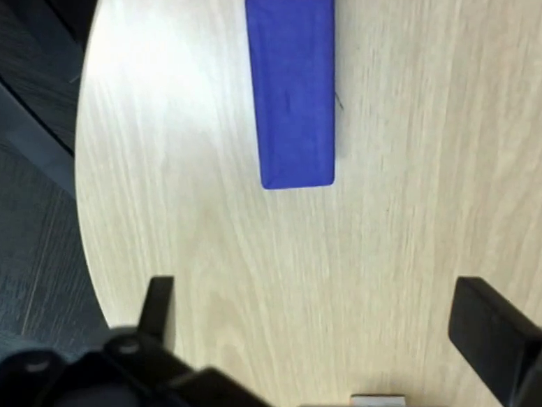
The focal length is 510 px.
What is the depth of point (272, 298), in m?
0.441
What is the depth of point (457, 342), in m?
0.156
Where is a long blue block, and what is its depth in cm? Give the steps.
Position in the image: (293, 91)
Endpoints: (251, 87), (334, 87)
Apparent span = 334 - 251 = 83 px
Real span ~ 5.1 cm
Distance = focal length * real span / apparent span = 510 * 5.1 / 83 = 31.3 cm
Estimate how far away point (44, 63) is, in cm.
109.3
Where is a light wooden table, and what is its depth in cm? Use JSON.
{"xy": [392, 230], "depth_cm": 39.6}
